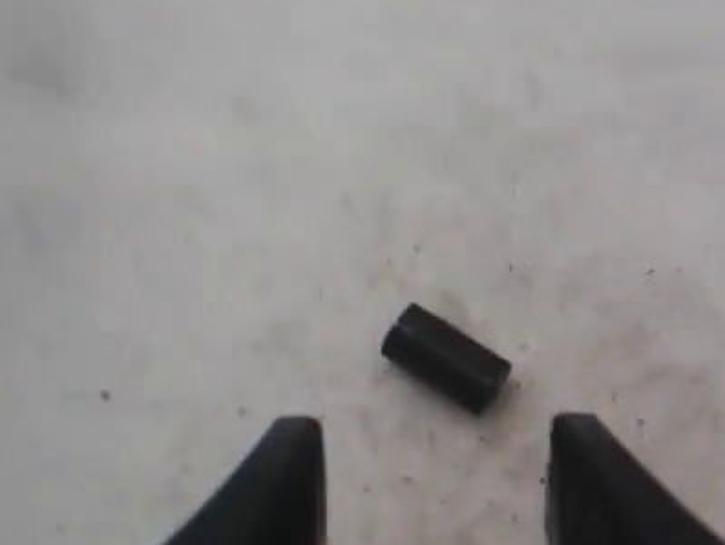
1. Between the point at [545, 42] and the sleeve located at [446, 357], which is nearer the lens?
the sleeve located at [446, 357]
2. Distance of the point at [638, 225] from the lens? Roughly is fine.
roughly 28 centimetres
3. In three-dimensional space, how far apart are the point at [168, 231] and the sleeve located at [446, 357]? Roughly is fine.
roughly 11 centimetres
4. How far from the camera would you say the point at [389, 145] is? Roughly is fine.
roughly 31 centimetres
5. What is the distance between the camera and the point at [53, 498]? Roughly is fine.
roughly 27 centimetres
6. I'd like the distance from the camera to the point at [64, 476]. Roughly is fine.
roughly 28 centimetres
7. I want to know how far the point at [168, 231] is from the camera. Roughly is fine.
roughly 31 centimetres
